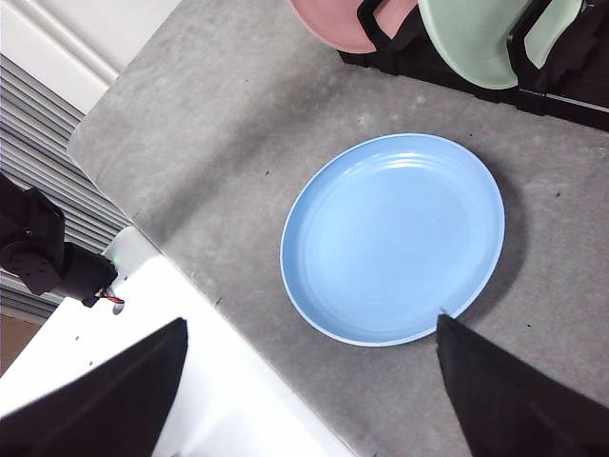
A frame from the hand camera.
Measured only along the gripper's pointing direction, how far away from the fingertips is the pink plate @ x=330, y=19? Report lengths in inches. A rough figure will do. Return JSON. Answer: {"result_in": 16}
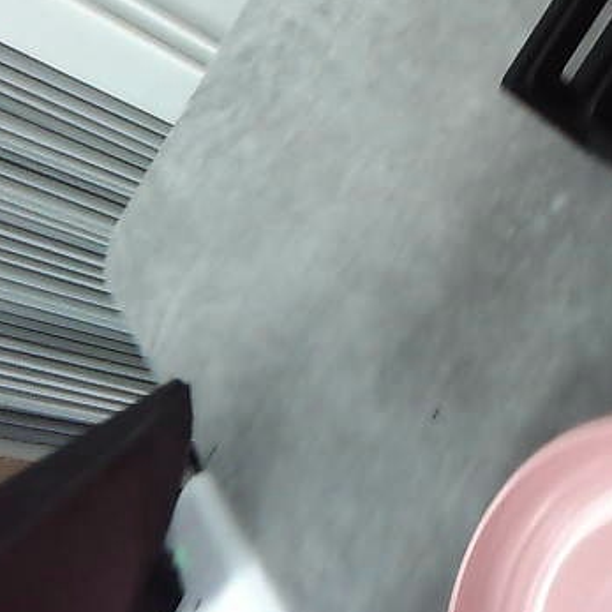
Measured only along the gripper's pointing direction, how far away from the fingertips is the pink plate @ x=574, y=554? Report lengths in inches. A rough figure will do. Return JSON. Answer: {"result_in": 7}
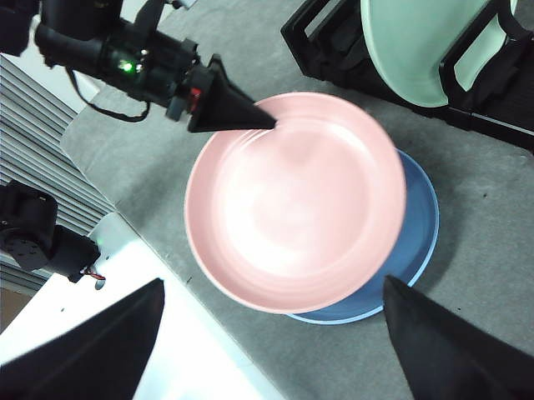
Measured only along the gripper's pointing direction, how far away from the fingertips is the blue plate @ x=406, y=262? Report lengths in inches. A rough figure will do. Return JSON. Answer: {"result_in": 7}
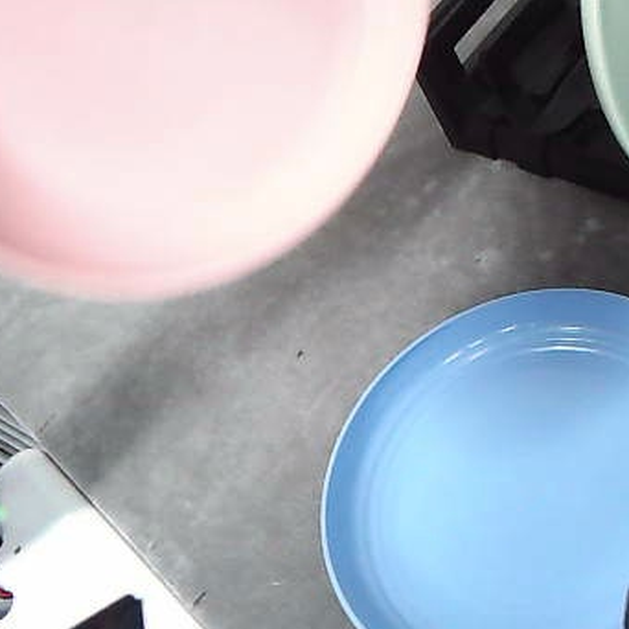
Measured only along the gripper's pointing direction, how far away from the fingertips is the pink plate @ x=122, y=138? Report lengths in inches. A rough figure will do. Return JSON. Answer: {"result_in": 9}
